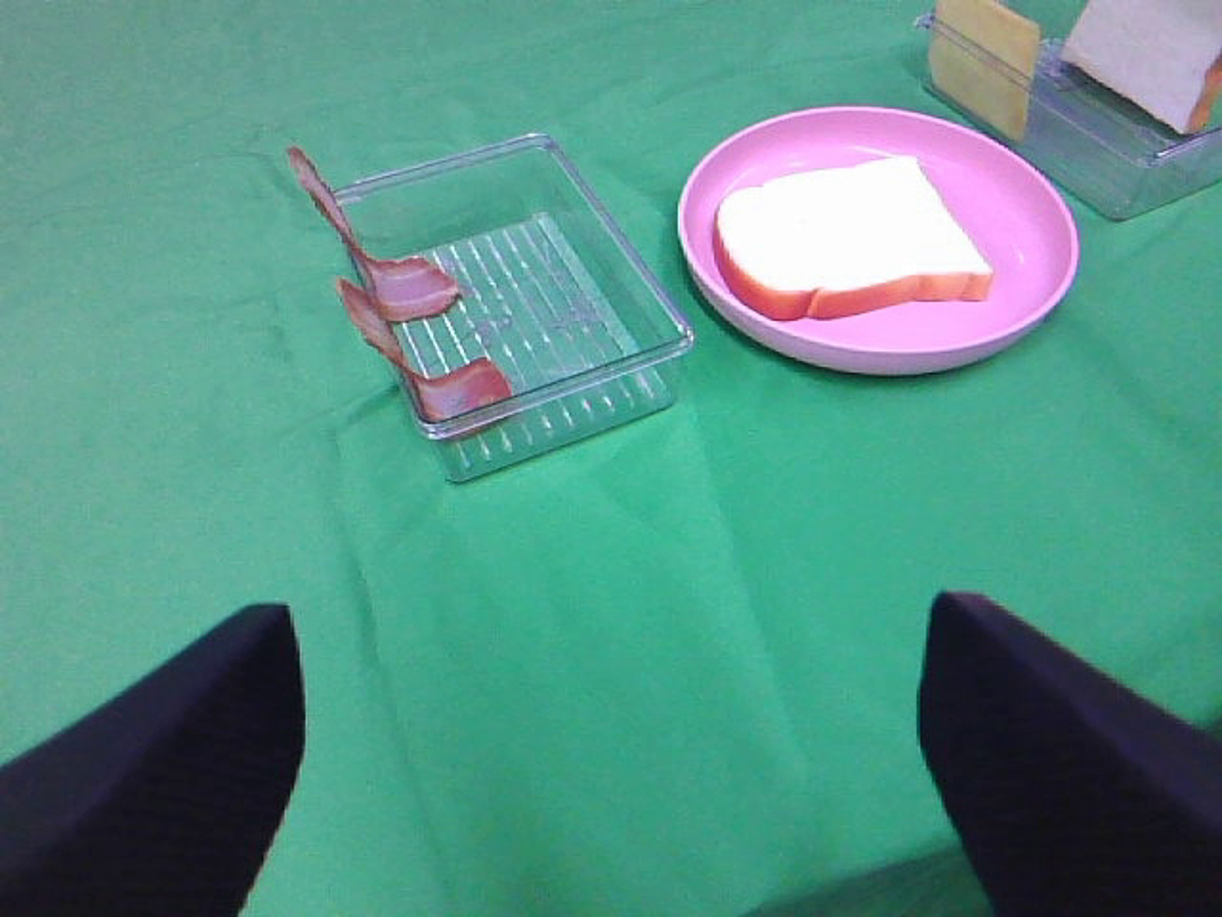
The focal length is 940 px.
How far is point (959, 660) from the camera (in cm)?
10.9
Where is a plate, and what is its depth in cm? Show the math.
Position in the image: (1016, 218)
Opposite edges: (680, 240), (1077, 240)
Span in pixels = 1077 - 680 = 397 px
Real span ≈ 20.8 cm
Depth = focal length * real span / span in pixels = 940 * 20.8 / 397 = 49.2 cm
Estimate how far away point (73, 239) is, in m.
0.571
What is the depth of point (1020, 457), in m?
0.445
